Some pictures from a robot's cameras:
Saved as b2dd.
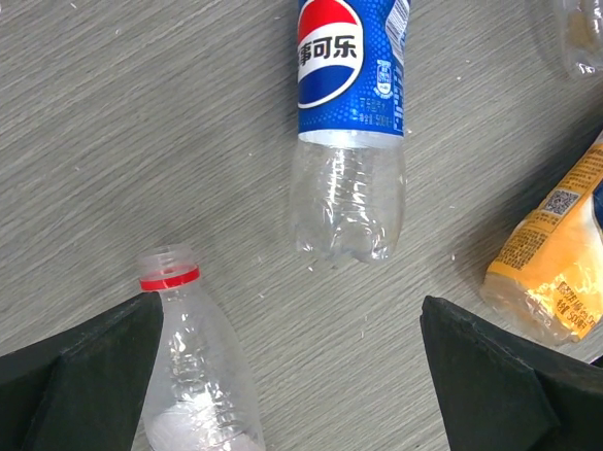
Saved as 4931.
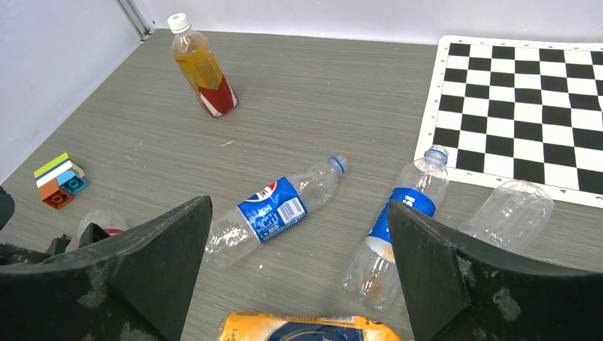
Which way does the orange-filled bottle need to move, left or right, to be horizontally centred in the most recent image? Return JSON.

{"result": "right"}

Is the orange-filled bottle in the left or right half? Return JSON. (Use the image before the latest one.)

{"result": "right"}

